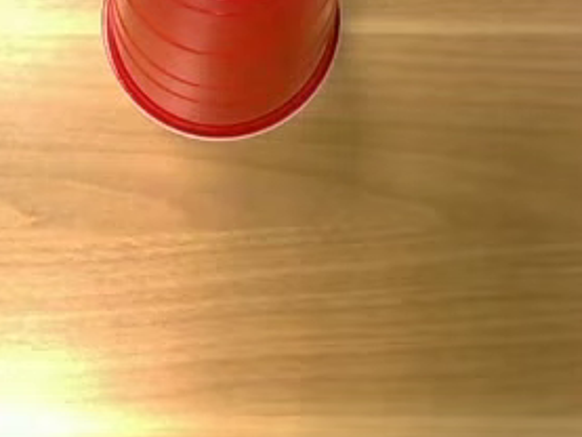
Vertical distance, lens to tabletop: 34 cm
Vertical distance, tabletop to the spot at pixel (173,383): 0 cm
